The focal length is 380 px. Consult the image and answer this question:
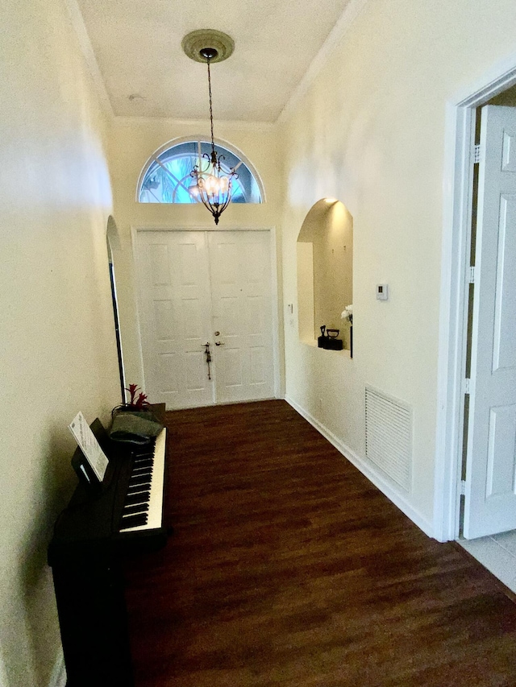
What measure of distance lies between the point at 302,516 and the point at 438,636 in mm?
1038

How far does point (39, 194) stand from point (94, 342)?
1.11m

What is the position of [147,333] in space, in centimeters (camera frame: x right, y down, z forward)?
(-139, -13, 471)

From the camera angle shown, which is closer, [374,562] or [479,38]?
[479,38]

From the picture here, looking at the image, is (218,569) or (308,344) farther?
(308,344)

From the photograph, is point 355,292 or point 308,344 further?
point 308,344

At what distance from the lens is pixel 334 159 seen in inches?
128

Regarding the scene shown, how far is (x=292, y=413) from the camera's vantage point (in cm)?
462

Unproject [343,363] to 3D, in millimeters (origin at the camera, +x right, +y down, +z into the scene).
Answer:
(773, 182, 3389)

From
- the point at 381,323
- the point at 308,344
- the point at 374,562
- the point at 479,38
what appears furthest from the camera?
the point at 308,344

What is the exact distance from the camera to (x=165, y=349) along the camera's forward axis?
4.81 metres

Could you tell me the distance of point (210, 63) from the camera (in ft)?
10.8

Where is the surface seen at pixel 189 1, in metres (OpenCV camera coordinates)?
(-0.47, -2.34, 2.56)

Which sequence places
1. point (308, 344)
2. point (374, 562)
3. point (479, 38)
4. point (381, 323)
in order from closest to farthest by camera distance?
point (479, 38)
point (374, 562)
point (381, 323)
point (308, 344)

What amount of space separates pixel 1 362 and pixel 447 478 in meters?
2.29

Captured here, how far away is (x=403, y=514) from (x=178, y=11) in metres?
3.83

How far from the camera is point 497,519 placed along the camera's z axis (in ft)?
7.36

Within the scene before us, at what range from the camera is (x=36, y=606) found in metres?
1.39

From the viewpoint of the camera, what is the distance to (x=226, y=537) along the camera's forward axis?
2395 mm

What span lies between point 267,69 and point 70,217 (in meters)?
2.49

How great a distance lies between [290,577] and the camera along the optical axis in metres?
2.05

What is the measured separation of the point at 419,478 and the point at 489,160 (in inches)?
73.3

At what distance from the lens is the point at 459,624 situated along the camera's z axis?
1.72 m
